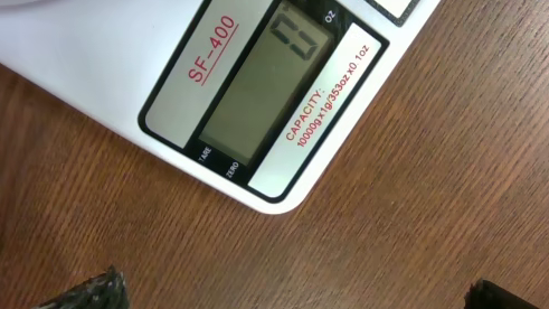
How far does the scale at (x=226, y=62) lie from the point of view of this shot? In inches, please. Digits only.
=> 4.5
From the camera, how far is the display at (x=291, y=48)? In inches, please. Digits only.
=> 4.6
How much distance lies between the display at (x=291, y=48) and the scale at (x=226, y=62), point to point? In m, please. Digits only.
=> 0.021
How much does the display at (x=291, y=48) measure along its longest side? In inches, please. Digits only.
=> 2.0
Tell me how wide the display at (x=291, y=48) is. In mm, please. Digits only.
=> 20
